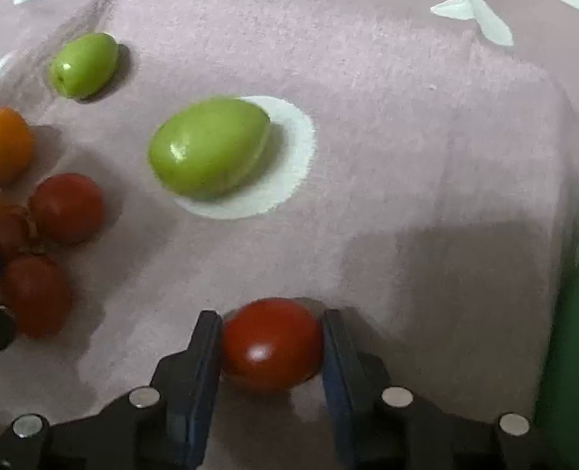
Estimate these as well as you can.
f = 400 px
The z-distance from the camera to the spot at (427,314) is 0.112 metres.
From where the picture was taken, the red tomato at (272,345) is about 0.103 metres away.
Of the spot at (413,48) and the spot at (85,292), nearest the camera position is the spot at (85,292).
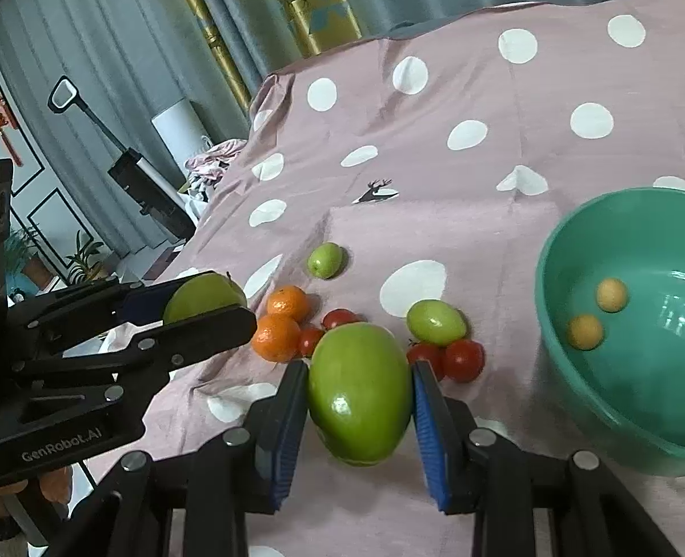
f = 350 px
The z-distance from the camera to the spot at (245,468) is 0.071 metres.
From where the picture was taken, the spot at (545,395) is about 0.177 metres away.
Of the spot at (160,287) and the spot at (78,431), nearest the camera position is the spot at (78,431).
